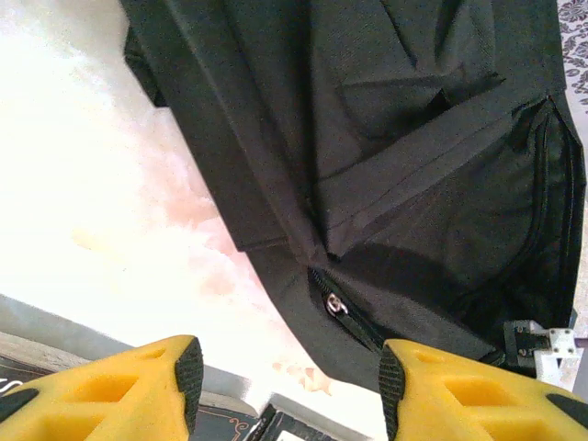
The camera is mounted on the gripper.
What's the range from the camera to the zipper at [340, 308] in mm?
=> The camera is separated from the zipper at [340, 308] by 199 millimeters.
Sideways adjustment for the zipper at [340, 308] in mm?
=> The arm's lateral step to align the jaws with the zipper at [340, 308] is 27 millimeters to the right.
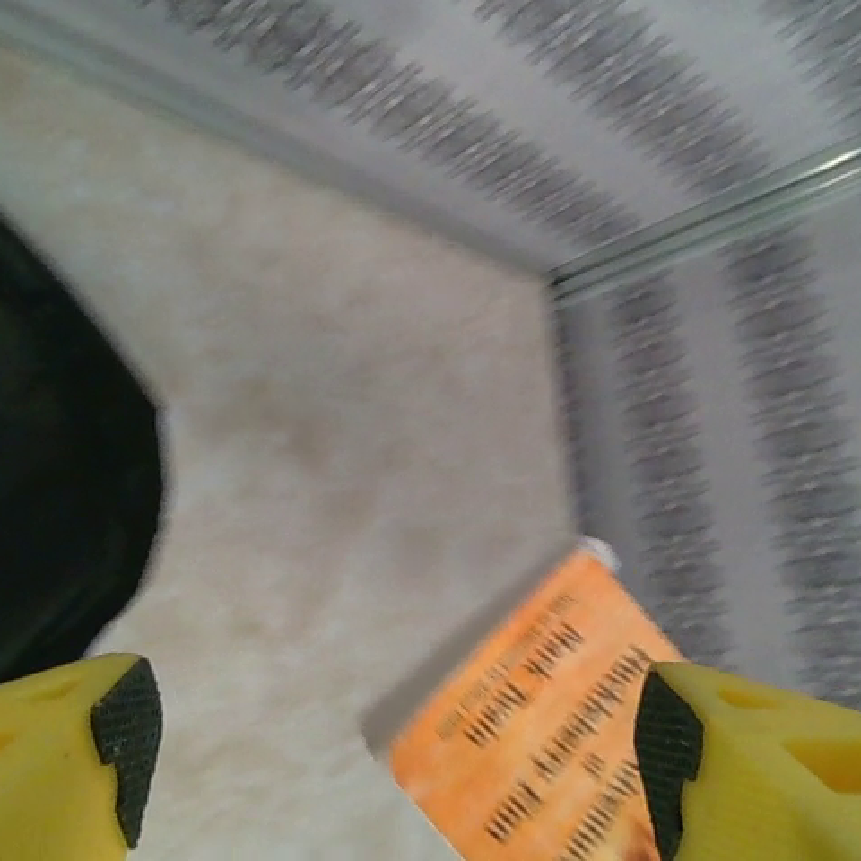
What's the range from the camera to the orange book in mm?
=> The camera is separated from the orange book by 229 millimeters.
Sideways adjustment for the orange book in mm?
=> The arm's lateral step to align the jaws with the orange book is 38 millimeters to the right.
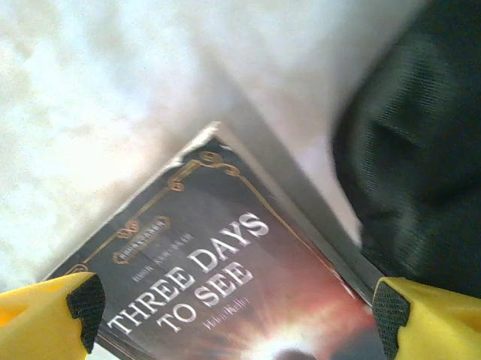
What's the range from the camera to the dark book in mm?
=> The camera is separated from the dark book by 161 millimeters.
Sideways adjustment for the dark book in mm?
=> The arm's lateral step to align the jaws with the dark book is 16 millimeters to the left.
